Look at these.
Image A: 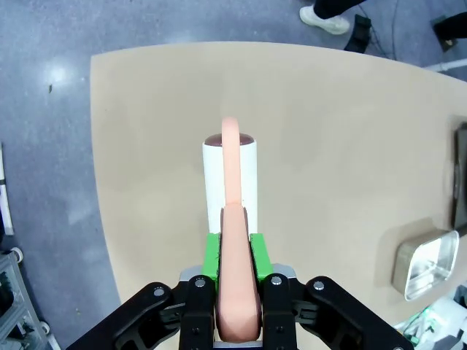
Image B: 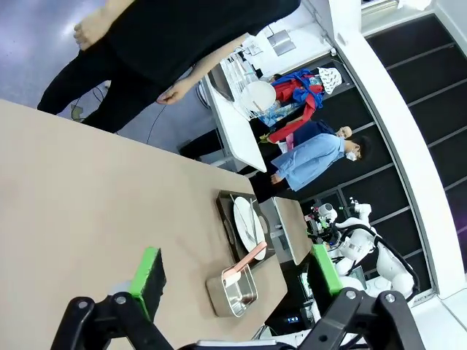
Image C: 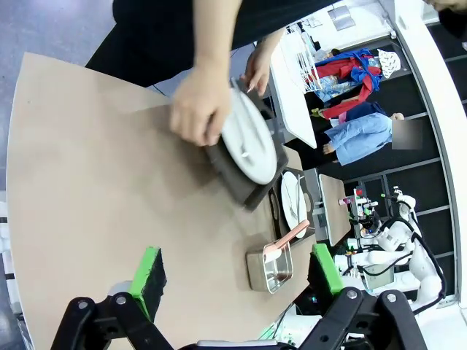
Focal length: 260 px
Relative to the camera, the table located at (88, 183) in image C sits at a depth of 34.5 cm.
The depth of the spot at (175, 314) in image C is 41.8 cm.
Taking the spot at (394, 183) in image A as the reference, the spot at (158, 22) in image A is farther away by 63.7 cm.
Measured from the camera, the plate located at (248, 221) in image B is 100.8 cm away.
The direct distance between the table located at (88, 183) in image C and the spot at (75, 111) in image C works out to 11.2 cm.
